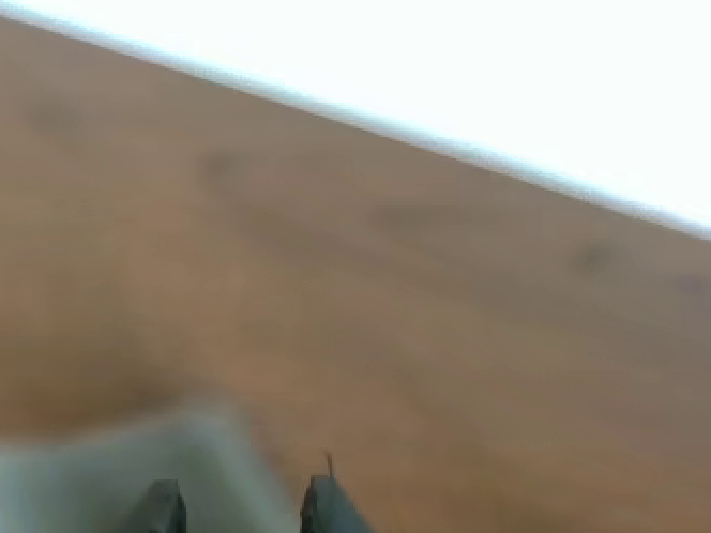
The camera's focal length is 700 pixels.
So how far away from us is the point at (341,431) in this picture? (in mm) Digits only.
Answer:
288
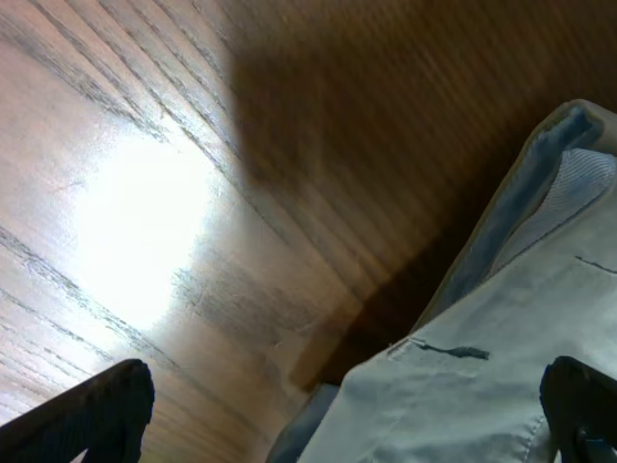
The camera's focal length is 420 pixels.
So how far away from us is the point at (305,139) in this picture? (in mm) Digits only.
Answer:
144
